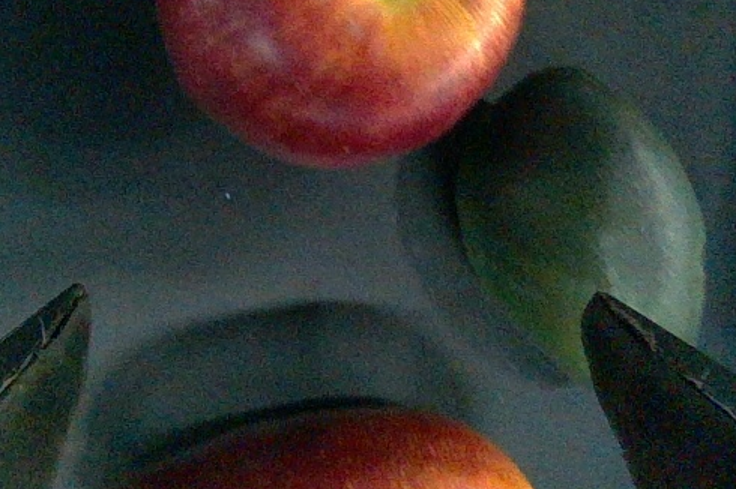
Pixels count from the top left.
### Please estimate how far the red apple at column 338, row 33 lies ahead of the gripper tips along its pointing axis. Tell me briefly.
Around 30 mm forward.

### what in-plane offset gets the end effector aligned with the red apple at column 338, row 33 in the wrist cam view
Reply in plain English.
Needs 1 mm right and 38 mm up to point at the red apple at column 338, row 33.

